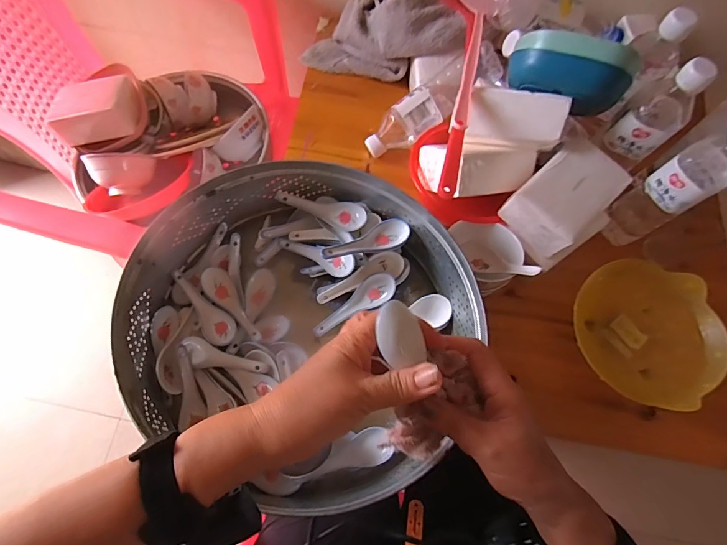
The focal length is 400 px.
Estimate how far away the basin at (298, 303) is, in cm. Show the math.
Endpoints: (110, 337), (488, 337)
True size ≈ 47.4 cm
Size in the image = 488 - 110 = 378 px
Depth = focal length × true size / size in the image = 400 × 47.4 / 378 = 50.2 cm
